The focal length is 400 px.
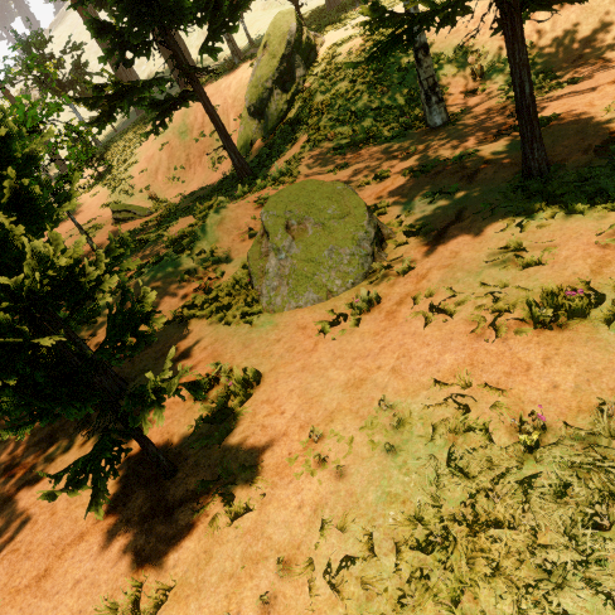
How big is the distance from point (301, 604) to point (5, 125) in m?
6.24

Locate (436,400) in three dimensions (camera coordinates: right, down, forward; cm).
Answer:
(128, 91, 398)

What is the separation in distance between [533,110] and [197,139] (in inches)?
792

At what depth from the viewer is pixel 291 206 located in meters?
7.69

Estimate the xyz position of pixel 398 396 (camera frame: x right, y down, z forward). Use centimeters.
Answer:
(96, 92, 422)

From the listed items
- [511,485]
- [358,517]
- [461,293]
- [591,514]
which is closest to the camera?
[591,514]

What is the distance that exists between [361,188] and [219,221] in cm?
370

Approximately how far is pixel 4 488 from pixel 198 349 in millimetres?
3355

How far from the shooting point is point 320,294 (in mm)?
6573

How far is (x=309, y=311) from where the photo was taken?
253 inches

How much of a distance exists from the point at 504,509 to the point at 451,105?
13196 millimetres

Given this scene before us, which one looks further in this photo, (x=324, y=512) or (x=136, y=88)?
(x=136, y=88)

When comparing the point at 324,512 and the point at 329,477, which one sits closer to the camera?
the point at 324,512

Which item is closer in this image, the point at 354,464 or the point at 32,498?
the point at 354,464

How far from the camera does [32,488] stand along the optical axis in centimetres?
572

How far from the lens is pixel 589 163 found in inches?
256

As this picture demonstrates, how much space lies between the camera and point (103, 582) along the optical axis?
384 cm

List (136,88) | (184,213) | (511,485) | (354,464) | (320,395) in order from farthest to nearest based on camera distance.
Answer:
(184,213), (136,88), (320,395), (354,464), (511,485)

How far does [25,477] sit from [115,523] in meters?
2.63

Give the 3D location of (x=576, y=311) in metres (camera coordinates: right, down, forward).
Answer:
(2.69, 0.04, 4.00)

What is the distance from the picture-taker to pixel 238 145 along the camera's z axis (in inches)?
830

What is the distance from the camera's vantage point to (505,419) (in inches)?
138

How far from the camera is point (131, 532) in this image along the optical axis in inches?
165
